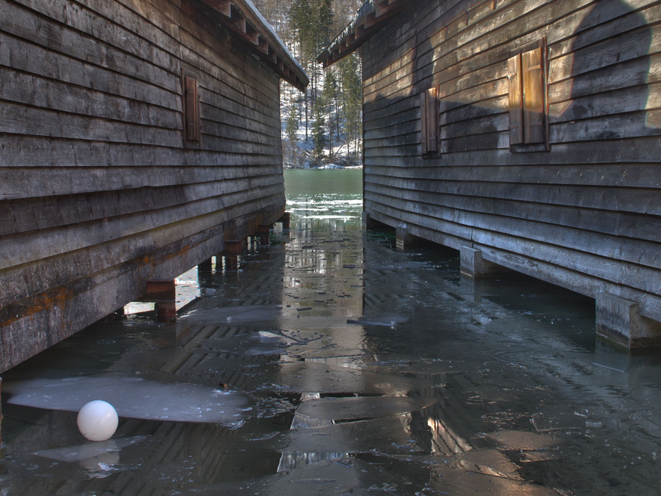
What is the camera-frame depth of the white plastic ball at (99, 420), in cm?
363.7
